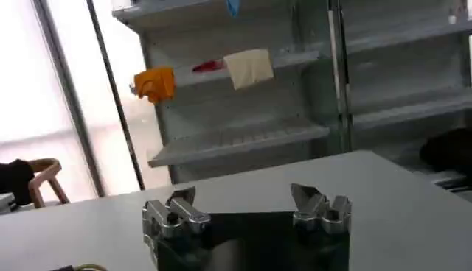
How wide should I open the fingers to get around the cloth at (248,63)? Reply in plain English. Answer: Side to side, the width of the cloth at (248,63) is about 19.3 centimeters.
The cloth at (248,63) is how far from the camera? Reply in plain English. Answer: In camera coordinates, the cloth at (248,63) has a depth of 112.6 centimeters.
